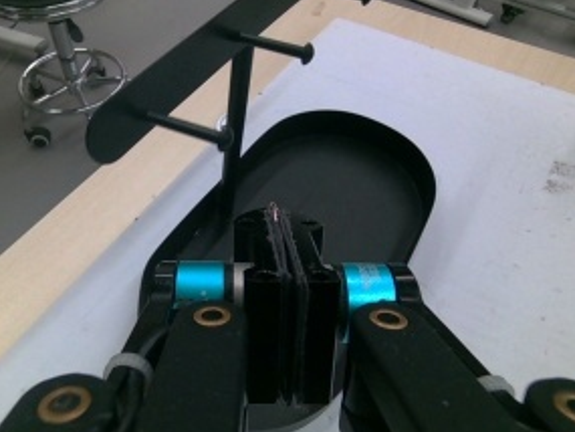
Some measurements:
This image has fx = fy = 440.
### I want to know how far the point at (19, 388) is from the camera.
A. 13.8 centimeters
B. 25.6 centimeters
B. 25.6 centimeters

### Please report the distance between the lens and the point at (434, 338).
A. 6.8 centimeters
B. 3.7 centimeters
A. 6.8 centimeters

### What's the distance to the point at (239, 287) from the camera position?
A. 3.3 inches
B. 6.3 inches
A. 3.3 inches

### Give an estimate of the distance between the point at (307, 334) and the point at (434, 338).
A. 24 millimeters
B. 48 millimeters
A. 24 millimeters

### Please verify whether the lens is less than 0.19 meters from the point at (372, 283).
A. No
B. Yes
B. Yes

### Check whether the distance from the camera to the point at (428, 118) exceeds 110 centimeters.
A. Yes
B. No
B. No

